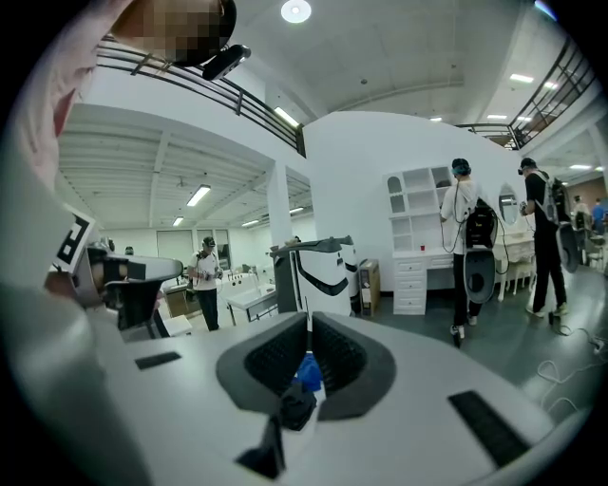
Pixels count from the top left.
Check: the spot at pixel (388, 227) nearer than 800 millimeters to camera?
Nope.
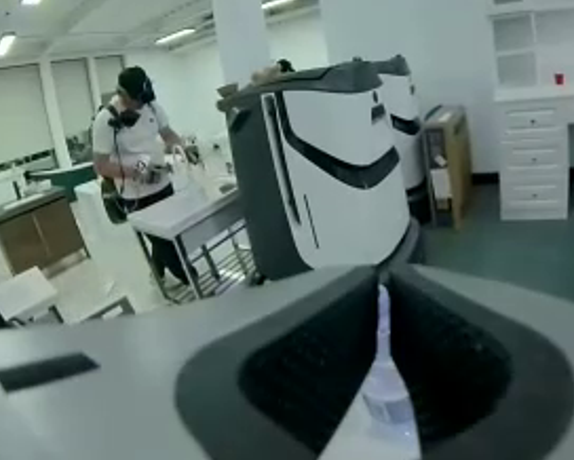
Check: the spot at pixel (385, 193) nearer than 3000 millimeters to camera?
Yep.
